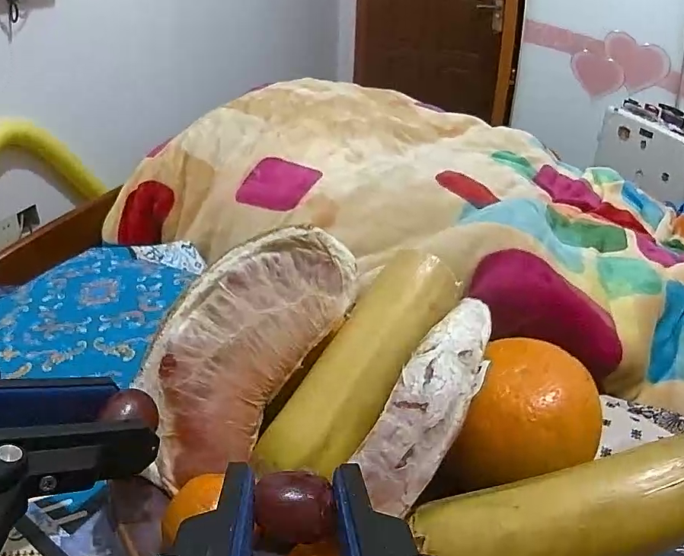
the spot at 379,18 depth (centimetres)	240.7
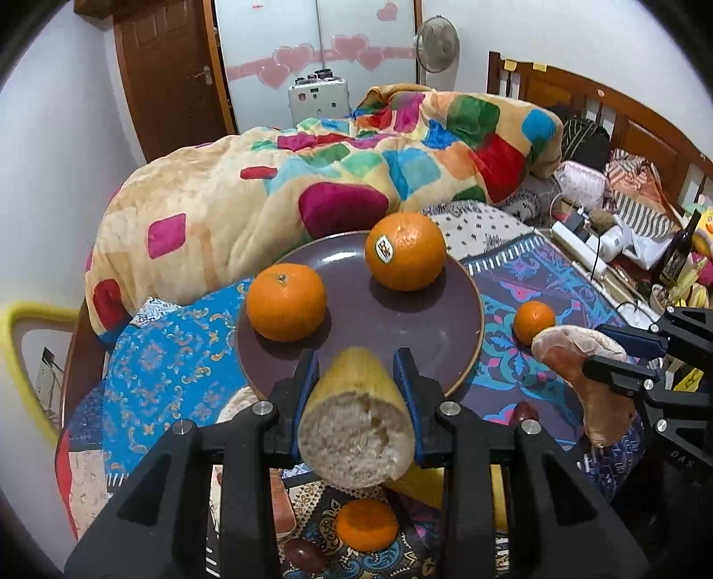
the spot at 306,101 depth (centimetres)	132.9
